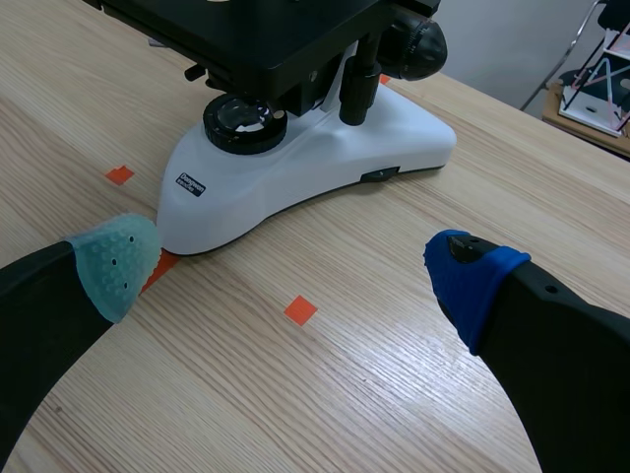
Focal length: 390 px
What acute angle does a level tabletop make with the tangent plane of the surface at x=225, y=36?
3 degrees

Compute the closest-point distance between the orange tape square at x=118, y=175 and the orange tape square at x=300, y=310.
19.4 cm

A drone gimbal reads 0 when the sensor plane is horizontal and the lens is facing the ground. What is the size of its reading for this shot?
34 degrees

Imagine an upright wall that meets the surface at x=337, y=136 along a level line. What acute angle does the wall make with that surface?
58 degrees

